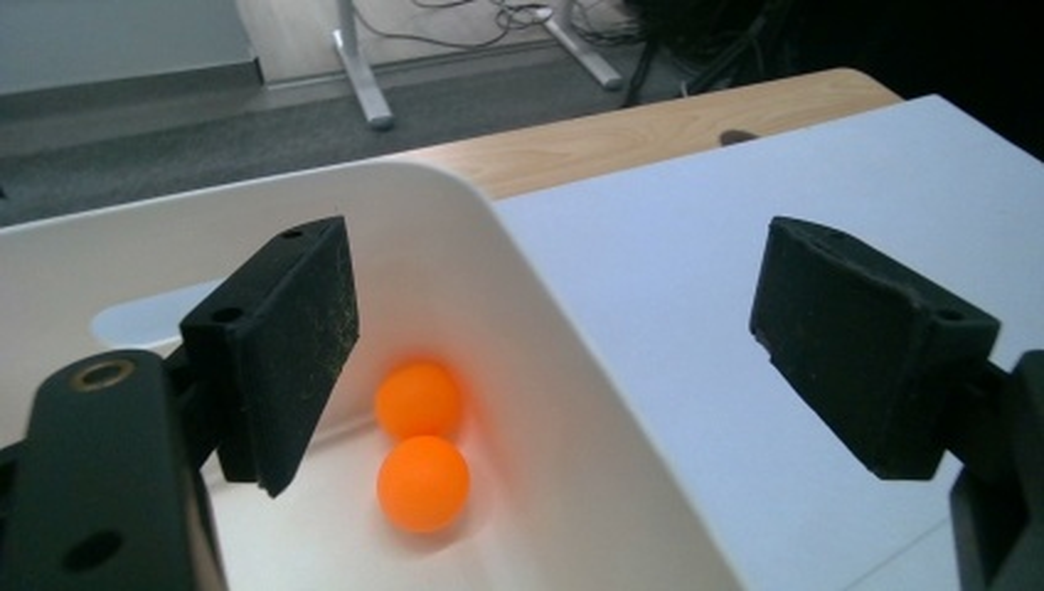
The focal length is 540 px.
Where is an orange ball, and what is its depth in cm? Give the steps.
Position in the image: (422, 476)
Edge pixels: (423, 437), (423, 530)
Apparent size = 530 - 437 = 93 px
Real size ≈ 4.0 cm
Depth = focal length · real size / apparent size = 540 · 4.0 / 93 = 23.2 cm
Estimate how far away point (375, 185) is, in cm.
18.5
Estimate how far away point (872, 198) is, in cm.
44.5
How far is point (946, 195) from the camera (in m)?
0.460
